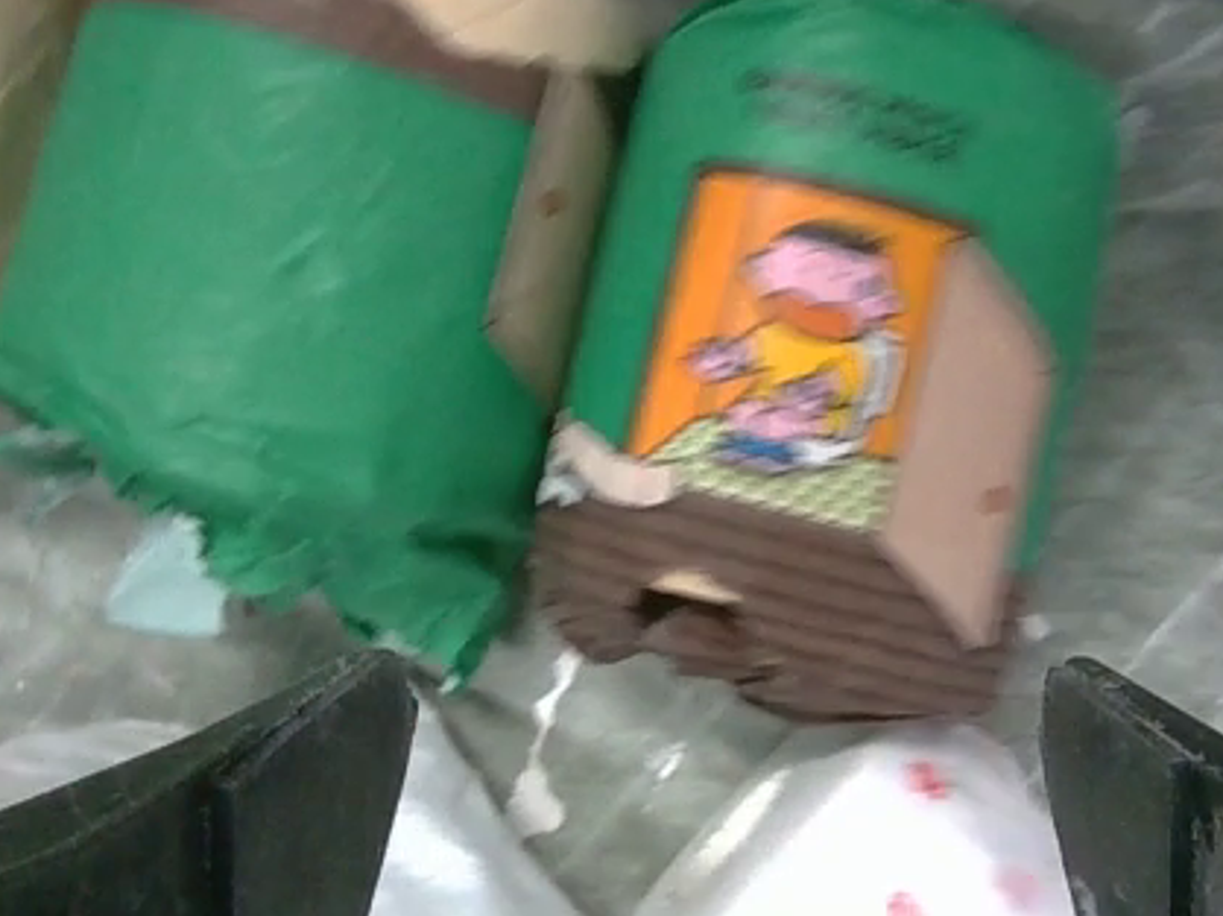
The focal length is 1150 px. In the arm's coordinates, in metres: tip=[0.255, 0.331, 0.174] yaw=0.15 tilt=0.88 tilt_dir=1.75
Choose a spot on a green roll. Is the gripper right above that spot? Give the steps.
Green roll: at (826, 373)
Where the gripper would land: (759, 634)
Gap right in the image ≈ 0.012 m
Gap up in the image ≈ 0.046 m
Image right, in the arm's axes = (cos(yaw), sin(yaw)) = (cos(0.15), sin(0.15)) = (0.989, 0.149)
Image up, in the arm's axes = (-sin(yaw), cos(yaw)) = (-0.149, 0.989)
Move = gap right · image right + gap up · image up = 0.012 · (0.989, 0.149) + 0.046 · (-0.149, 0.989) = (0.005, 0.047) m
Target = tip + move = (0.255, 0.331) + (0.005, 0.047) = (0.260, 0.378) m
Length of the move = √(0.005² + 0.047²) = 0.047 m
Lined up (within 0.02 m)? 0.047 ≥ 0.02, so no
